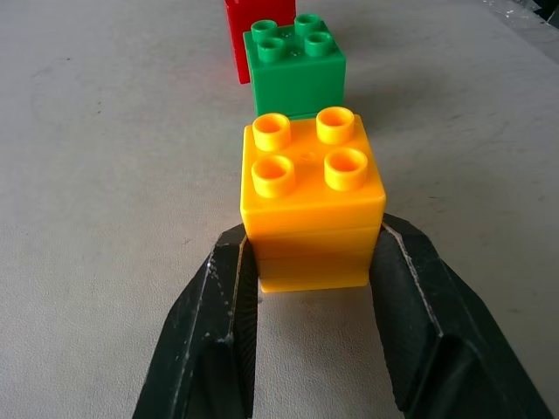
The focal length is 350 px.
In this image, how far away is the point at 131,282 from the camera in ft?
0.355

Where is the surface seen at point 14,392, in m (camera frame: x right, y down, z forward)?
(-0.071, 0.049, 0.090)

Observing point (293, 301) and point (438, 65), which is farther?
point (438, 65)

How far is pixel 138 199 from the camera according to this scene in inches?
5.15

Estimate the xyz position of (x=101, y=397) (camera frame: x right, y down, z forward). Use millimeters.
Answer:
(-46, 49, 88)

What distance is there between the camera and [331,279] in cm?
9.3

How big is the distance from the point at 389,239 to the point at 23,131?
178 millimetres

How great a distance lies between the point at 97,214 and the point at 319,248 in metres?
0.088

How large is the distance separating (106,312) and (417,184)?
11.2 cm

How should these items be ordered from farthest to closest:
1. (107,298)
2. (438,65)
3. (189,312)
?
(438,65), (107,298), (189,312)

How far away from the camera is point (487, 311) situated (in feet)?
0.200

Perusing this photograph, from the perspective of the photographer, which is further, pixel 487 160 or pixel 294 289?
pixel 487 160

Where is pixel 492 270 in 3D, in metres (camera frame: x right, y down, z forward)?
(0.060, 0.017, 0.097)

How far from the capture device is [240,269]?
75mm

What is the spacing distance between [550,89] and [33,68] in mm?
275

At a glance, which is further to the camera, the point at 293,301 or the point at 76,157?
the point at 76,157

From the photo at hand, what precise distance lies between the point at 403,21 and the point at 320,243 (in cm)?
18.2

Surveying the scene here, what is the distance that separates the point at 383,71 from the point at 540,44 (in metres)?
0.085

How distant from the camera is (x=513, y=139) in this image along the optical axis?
0.137 meters

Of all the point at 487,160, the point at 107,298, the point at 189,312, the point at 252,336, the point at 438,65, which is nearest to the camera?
the point at 189,312

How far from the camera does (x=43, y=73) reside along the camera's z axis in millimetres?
196

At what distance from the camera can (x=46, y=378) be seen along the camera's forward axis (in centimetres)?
9.2

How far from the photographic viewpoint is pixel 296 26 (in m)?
0.125
